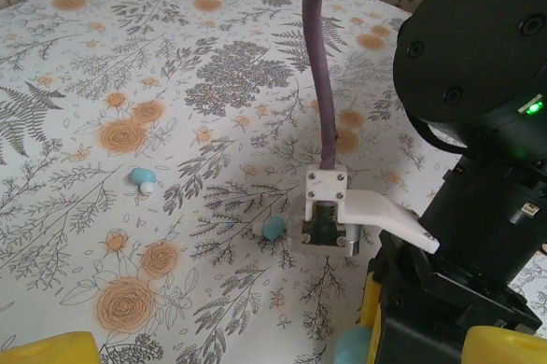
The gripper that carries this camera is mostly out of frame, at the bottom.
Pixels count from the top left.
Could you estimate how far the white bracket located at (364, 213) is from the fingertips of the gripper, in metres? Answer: Roughly 0.104m.
